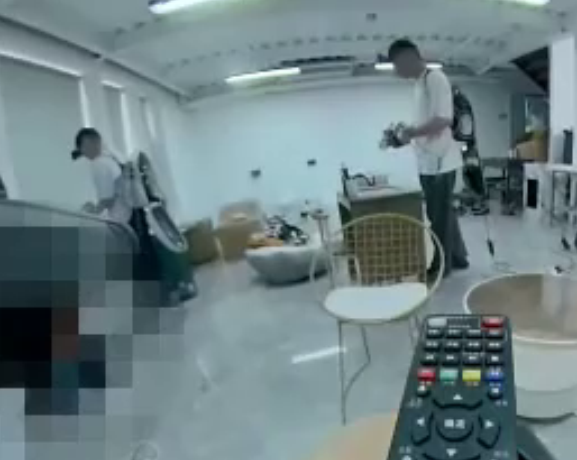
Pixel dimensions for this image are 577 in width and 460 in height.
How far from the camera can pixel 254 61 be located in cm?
566.9

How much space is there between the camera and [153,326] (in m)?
2.943

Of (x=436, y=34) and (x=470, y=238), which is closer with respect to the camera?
(x=470, y=238)

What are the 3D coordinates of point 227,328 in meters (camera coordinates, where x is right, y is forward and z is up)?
(-0.467, 2.548, -0.694)

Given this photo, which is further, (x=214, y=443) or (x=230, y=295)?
(x=230, y=295)

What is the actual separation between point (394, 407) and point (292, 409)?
0.475 meters

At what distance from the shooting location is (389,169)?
6063mm

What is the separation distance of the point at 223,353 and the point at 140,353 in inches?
30.36

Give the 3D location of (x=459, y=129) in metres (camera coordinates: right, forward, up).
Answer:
(1.100, 2.172, 0.760)

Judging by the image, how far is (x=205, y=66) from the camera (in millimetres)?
5530

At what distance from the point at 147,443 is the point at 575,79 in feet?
18.058

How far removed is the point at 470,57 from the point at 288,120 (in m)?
3.270

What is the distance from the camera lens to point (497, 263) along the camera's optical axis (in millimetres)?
2554

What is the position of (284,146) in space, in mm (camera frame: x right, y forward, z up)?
(-113, 6316, 1439)

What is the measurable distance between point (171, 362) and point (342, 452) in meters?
1.904

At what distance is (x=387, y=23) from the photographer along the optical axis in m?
4.389

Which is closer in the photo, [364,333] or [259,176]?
[364,333]

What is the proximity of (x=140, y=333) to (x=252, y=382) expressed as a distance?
5.090ft

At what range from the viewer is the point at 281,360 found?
1.903 meters

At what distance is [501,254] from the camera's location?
2770 millimetres

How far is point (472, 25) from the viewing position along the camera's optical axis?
4122mm

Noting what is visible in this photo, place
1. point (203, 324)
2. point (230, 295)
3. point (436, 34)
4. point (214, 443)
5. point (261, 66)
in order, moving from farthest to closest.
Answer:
point (261, 66) → point (436, 34) → point (230, 295) → point (203, 324) → point (214, 443)

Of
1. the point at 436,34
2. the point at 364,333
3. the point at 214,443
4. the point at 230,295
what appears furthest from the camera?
the point at 436,34
